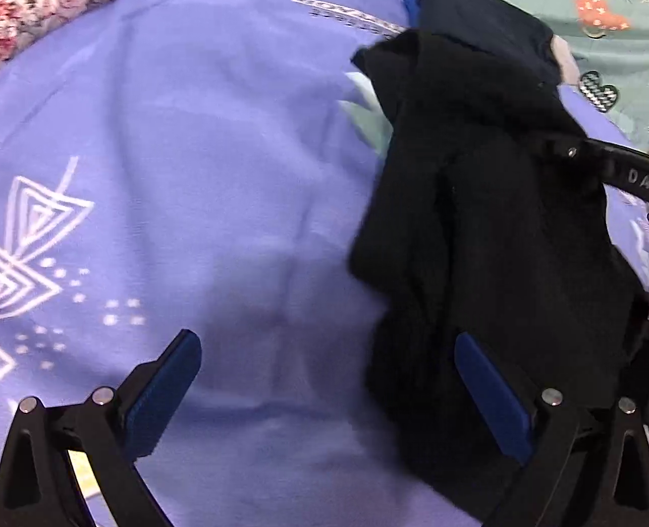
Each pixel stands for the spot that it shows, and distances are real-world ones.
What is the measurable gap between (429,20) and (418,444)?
39.6 cm

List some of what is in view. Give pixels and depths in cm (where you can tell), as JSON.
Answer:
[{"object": "purple bedsheet", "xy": [200, 149], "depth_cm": 17.8}, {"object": "black pants", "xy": [468, 224]}]

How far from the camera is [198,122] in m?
0.187

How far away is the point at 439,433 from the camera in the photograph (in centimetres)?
11.9

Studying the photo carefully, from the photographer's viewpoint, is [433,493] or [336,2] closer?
[433,493]

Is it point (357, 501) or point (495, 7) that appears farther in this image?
point (495, 7)

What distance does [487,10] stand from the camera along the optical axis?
25.5 cm

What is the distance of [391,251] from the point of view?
0.147m

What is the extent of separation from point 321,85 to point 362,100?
39 mm

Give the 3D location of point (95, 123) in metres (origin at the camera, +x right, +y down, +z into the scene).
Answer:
(-0.167, -0.098, 0.161)

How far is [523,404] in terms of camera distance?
0.065 meters

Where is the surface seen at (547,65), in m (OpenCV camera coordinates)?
(0.295, -0.254, 0.262)

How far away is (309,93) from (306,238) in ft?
0.457

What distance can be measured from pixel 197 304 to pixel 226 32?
27.2cm

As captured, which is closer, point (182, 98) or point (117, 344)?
point (117, 344)

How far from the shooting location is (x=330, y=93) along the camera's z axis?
0.775 feet

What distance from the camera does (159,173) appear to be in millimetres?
162

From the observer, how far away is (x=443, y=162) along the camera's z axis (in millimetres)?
137
